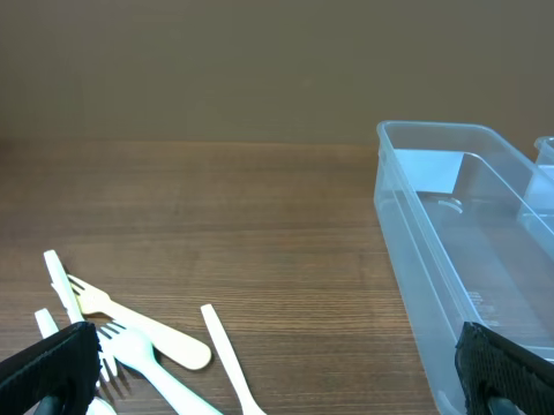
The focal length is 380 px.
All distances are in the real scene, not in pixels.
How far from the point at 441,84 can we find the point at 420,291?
41.7cm

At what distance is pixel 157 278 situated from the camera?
350mm

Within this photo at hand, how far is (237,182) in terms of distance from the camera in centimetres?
50.6

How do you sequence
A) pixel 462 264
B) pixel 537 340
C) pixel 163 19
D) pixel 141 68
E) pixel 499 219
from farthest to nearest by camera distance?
1. pixel 141 68
2. pixel 163 19
3. pixel 499 219
4. pixel 462 264
5. pixel 537 340

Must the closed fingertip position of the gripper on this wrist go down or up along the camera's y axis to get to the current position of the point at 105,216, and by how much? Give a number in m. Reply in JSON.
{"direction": "up", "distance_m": 0.024}

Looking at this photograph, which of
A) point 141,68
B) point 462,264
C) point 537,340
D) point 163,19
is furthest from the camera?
point 141,68

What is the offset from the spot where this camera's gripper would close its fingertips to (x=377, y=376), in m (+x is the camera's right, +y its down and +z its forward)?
(0.073, 0.088, 0.174)

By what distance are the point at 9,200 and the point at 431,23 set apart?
0.604m

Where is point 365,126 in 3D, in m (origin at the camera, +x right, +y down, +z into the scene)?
(0.143, -0.132, 0.605)

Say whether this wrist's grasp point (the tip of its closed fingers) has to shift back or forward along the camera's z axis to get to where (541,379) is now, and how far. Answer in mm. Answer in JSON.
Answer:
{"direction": "back", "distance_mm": 30}

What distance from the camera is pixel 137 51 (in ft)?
1.792

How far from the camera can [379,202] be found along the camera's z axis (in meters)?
0.429

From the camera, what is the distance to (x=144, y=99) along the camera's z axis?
1.918ft

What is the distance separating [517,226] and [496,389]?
1.286ft

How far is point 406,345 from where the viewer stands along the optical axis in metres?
0.292

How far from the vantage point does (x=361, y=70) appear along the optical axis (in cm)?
55.8

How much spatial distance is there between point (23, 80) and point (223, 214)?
1.320ft

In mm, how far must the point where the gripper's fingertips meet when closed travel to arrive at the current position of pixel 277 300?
239

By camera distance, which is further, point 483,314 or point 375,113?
point 375,113

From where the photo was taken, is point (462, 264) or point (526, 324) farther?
point (462, 264)

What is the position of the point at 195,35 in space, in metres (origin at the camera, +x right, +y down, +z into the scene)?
(-0.116, -0.246, 0.534)

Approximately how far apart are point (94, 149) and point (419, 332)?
0.534 m

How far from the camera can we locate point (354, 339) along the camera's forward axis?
29.5cm

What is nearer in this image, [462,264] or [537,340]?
[537,340]

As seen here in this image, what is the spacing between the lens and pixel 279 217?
1.436 ft

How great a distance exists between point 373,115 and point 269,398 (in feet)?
1.532

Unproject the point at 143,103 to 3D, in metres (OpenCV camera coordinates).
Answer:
(-0.209, -0.164, 0.587)
